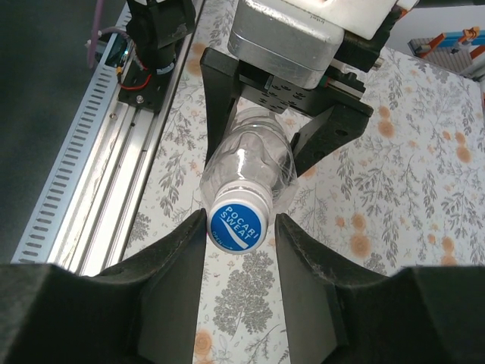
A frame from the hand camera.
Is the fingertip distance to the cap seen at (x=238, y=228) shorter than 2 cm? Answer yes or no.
Yes.
